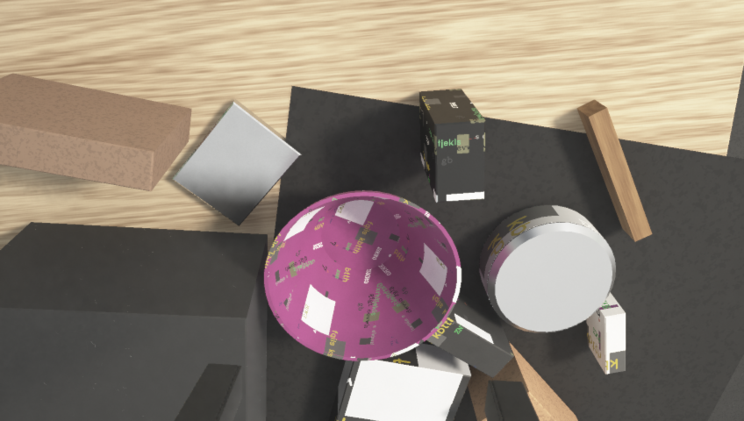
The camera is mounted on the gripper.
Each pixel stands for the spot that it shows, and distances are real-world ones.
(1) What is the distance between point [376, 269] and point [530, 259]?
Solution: 10 centimeters
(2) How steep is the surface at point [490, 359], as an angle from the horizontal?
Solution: 0°
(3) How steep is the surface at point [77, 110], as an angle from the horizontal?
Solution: 90°
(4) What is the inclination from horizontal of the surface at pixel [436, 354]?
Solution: 90°
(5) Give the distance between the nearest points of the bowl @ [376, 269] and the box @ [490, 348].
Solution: 1 centimeter
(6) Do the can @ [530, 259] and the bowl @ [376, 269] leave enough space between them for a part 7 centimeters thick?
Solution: no
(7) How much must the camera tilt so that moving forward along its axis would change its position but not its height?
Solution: 65°
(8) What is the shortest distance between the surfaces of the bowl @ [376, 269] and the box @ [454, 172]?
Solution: 1 centimeter
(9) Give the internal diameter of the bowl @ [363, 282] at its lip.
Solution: 11 centimeters
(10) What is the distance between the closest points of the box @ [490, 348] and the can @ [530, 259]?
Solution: 1 centimeter
